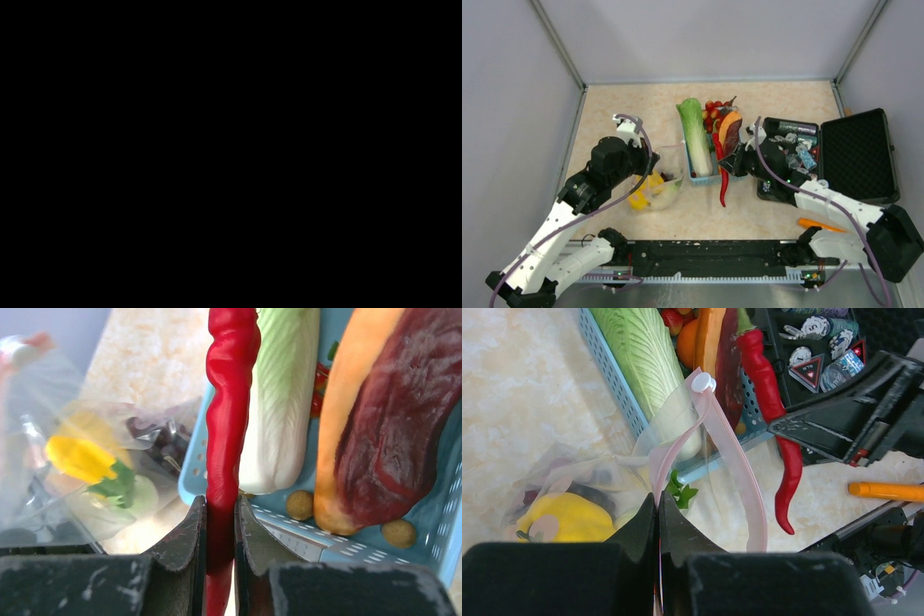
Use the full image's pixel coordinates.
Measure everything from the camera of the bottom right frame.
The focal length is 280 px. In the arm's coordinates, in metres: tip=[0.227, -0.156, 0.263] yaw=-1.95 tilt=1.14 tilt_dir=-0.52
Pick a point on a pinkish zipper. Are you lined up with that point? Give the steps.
Pinkish zipper: pixel (736, 452)
Spot straight below the gripper: (604, 518)
Gap right in the picture ≈ 0.063 m
Gap up in the picture ≈ 0.037 m
Picture right, in the arm's axes = (cos(yaw), sin(yaw)) = (cos(-1.95), sin(-1.95)) = (-0.370, -0.929)
Picture up, in the arm's axes = (-sin(yaw), cos(yaw)) = (0.929, -0.370)
Move = gap right × picture right + gap up × picture up = 0.063 × (-0.370, -0.929) + 0.037 × (0.929, -0.370) = (0.011, -0.072) m
New position = tip + move = (0.227, -0.156) + (0.011, -0.072) = (0.238, -0.228) m
Length of the move = √(0.011² + (-0.072)²) = 0.073 m
Lined up (within 0.02 m)? 0.073 ≥ 0.02, so no
